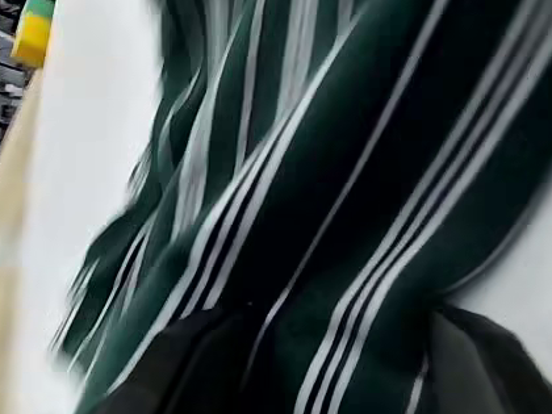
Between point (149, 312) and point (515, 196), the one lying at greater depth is point (149, 312).
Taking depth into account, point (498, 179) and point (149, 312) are 99 mm apart.
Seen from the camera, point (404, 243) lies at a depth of 90 mm.
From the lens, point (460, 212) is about 88 mm away.
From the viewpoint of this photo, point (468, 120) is 92 mm away.
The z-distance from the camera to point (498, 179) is 87 mm.
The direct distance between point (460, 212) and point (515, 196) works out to 12 mm.
